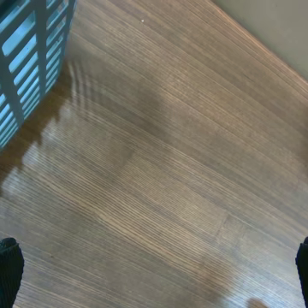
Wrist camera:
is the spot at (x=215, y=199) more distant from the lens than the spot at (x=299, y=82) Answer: No
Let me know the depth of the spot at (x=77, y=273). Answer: 33.1 centimetres
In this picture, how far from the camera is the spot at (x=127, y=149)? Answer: 37.2 centimetres
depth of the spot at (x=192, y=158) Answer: 39.7 centimetres
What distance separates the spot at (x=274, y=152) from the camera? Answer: 44.1 centimetres
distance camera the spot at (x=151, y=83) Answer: 39.5 centimetres
